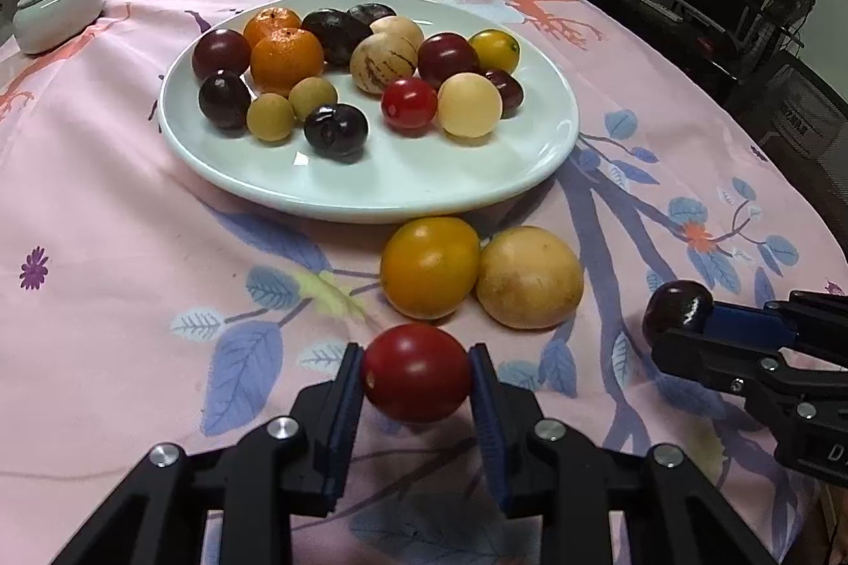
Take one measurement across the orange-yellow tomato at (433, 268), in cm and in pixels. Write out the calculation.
Real span ≈ 3.7 cm
Opposite edges: (380, 268), (478, 268)
Span in pixels = 478 - 380 = 98 px
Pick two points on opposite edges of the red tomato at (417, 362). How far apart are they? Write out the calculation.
Real span ≈ 3.0 cm
Opposite edges: (417, 322), (417, 424)
Span in pixels = 424 - 322 = 102 px
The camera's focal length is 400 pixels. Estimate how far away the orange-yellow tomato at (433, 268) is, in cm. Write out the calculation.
Depth = focal length × real span / span in pixels = 400 × 3.7 / 98 = 15.1 cm
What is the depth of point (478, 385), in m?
0.101
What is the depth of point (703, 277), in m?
0.194
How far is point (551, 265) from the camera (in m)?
0.149
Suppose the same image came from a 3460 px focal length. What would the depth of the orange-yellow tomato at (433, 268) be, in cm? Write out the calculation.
Depth = focal length × real span / span in pixels = 3460 × 3.7 / 98 = 130.6 cm
